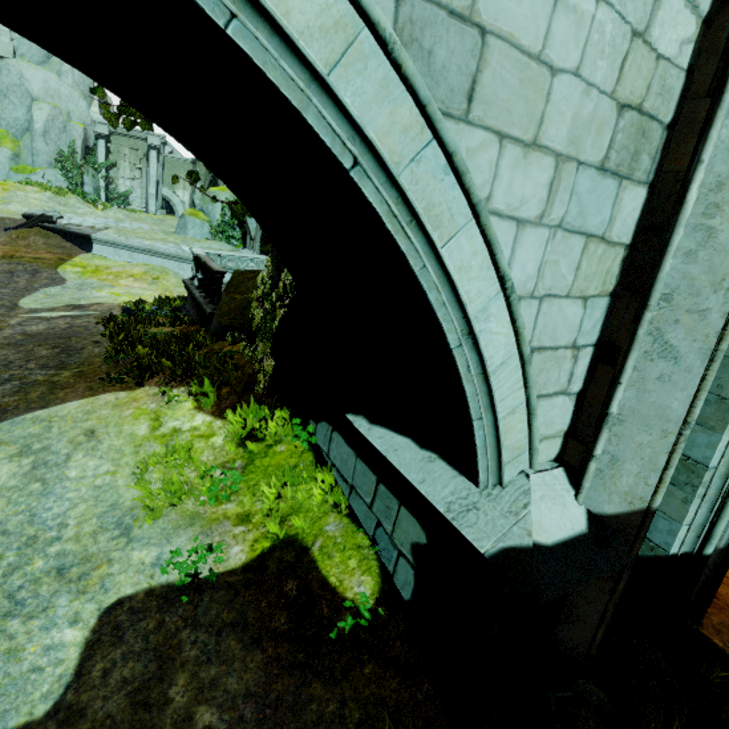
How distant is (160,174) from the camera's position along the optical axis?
32904 millimetres

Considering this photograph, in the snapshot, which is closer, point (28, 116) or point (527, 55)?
point (527, 55)

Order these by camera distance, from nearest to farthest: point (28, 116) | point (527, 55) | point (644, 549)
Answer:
point (527, 55), point (644, 549), point (28, 116)

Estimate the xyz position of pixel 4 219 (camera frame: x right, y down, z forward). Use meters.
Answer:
(-18.77, -7.55, 21.24)

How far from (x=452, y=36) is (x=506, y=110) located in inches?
20.3

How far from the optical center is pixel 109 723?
3.39 meters

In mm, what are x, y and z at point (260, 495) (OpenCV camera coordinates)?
(-1310, 1642, 5406)

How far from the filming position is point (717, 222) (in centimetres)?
291

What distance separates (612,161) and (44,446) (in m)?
7.23

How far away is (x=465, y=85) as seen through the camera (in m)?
2.13

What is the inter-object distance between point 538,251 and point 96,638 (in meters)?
4.93

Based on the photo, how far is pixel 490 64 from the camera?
215 cm

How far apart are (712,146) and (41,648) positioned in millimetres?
6469

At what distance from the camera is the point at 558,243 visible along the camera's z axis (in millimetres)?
2926

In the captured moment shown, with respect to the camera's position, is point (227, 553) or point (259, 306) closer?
point (227, 553)

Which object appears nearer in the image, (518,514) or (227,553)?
(518,514)

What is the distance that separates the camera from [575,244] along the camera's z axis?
3.03 m

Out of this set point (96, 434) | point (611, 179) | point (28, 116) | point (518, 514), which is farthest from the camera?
point (28, 116)

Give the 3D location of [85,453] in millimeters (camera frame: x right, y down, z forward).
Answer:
(-3842, 1216, 5816)

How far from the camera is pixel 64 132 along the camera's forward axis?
1087 inches

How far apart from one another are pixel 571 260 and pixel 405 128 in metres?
1.70

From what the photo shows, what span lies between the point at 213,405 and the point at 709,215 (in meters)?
6.26

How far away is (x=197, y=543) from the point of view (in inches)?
190
